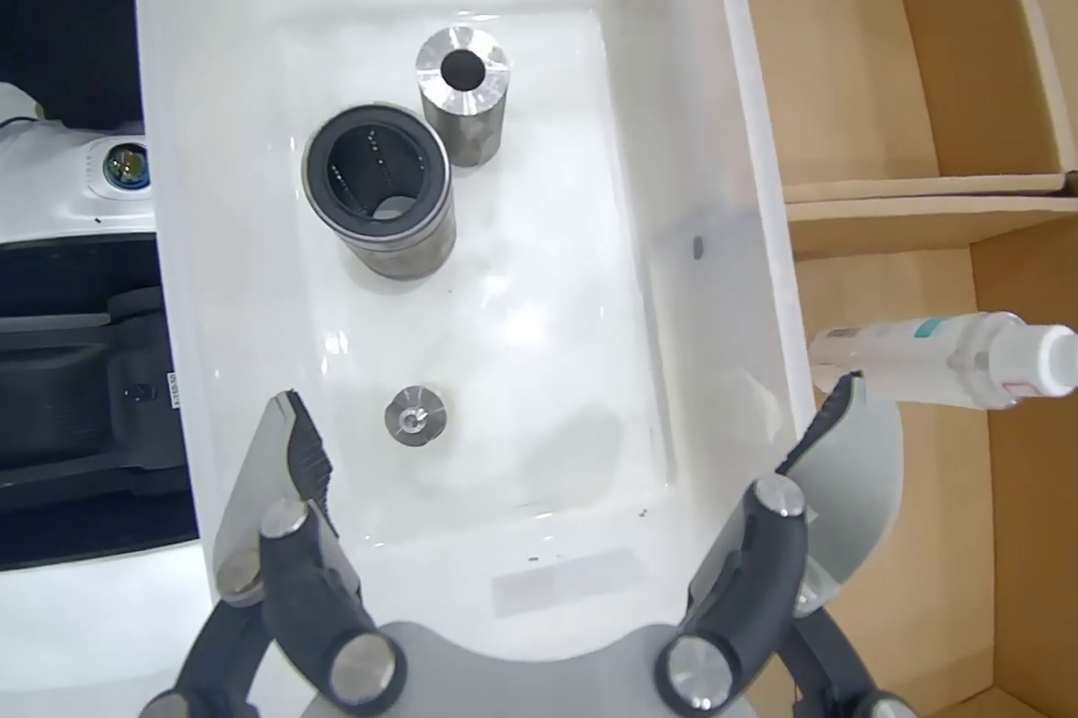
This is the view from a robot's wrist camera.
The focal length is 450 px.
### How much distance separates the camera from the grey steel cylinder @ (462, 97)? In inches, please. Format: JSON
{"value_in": 7.1}

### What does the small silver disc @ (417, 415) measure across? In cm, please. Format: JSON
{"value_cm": 2.5}

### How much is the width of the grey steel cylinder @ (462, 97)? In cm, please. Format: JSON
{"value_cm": 3.4}

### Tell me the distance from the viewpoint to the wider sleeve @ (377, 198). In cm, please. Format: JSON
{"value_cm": 21.3}

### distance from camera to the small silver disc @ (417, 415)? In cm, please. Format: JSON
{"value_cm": 18.7}

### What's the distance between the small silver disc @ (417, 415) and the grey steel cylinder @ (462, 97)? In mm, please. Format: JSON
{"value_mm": 132}

